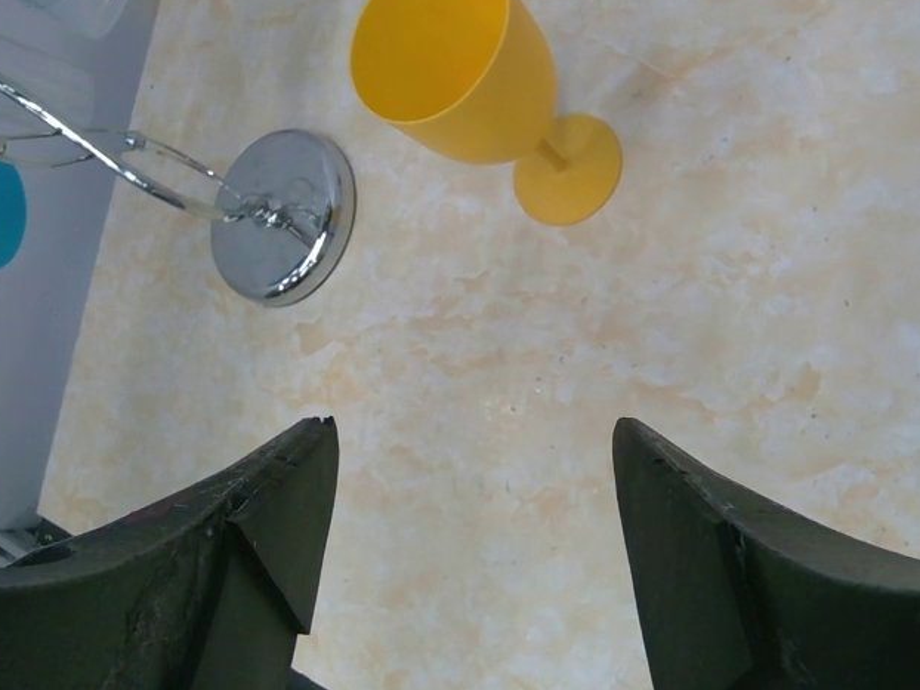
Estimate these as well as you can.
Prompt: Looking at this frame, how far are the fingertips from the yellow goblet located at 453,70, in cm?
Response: approx. 24.0 cm

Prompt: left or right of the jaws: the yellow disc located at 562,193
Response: right

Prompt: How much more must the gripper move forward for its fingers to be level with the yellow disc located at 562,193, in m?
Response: approx. 0.260 m

